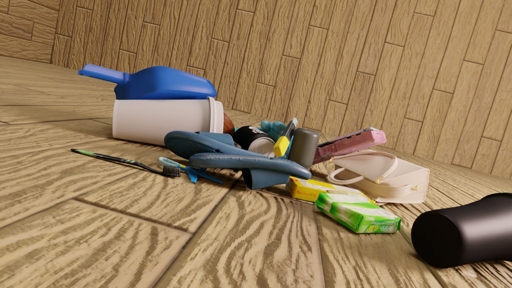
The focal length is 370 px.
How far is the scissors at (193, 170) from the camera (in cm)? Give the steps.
Edge pixels: (159, 163), (221, 181)
Actual span across the line of sight: about 11.3 cm
Span in pixels = sqrt((221 - 159)^2 + (181 - 163)^2) = 65 px
Distance = focal length * actual span / span in pixels = 370 * 11.3 / 65 = 64.3 cm
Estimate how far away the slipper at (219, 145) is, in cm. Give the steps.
Edge pixels: (175, 154), (260, 154)
Actual span across the line of sight: about 16.6 cm
Span in pixels = 260 - 175 = 85 px
Distance = focal length * actual span / span in pixels = 370 * 16.6 / 85 = 72.3 cm
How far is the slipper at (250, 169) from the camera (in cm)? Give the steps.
Edge pixels: (190, 165), (311, 173)
Actual span across the line of sight: about 21.1 cm
Span in pixels = sqrt((311 - 190)^2 + (173 - 165)^2) = 121 px
Distance = focal length * actual span / span in pixels = 370 * 21.1 / 121 = 64.5 cm
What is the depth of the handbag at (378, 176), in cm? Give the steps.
Edge pixels: (332, 159), (425, 197)
Actual span across the line of sight: about 22.6 cm
Span in pixels = sqrt((425 - 332)^2 + (197 - 159)^2) = 100 px
Distance = focal length * actual span / span in pixels = 370 * 22.6 / 100 = 83.6 cm
